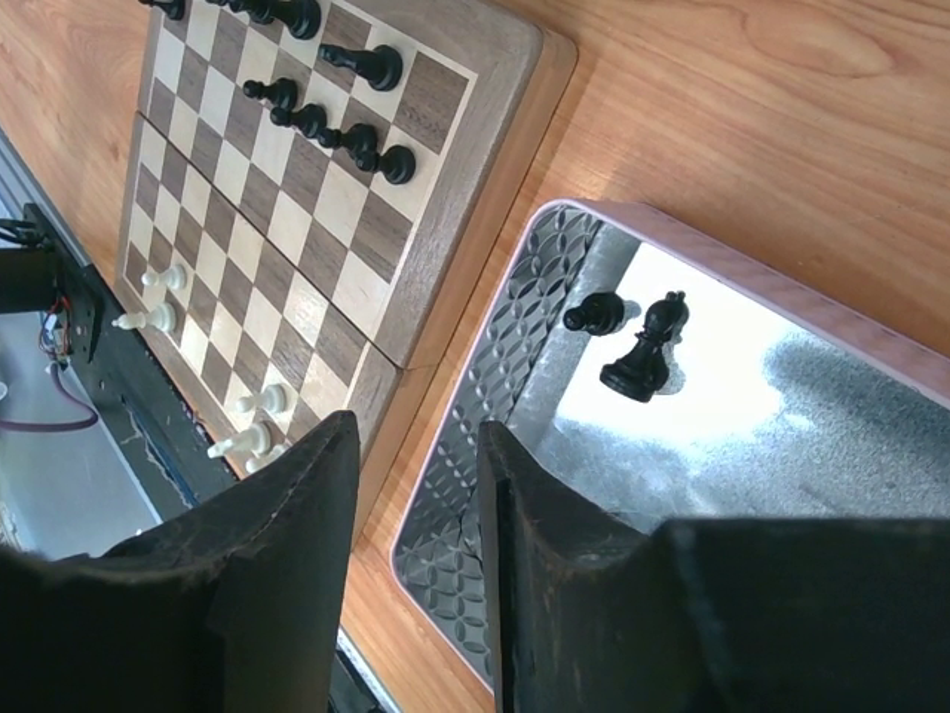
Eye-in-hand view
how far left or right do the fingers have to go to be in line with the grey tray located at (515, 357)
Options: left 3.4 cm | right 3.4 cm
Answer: right 3.4 cm
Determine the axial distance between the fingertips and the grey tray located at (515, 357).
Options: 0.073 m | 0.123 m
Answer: 0.073 m
